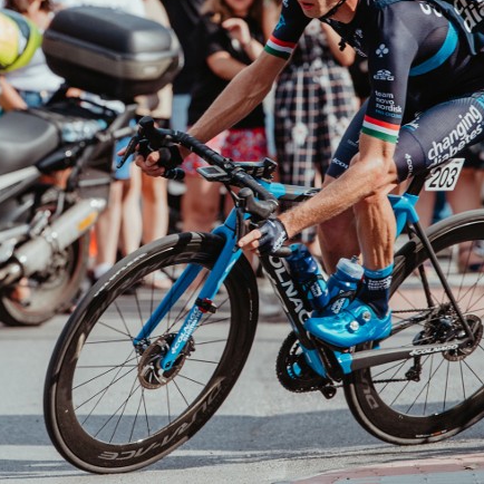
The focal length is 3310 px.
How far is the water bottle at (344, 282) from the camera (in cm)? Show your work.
Opposite edges: (353, 258), (331, 313)
Actual span ≈ 19.7 cm
Apparent span = √((353 − 331)² + (313 − 258)²) = 59 px
Depth = focal length × actual span ÷ apparent span = 3310 × 19.7 ÷ 59 = 1105.2 cm
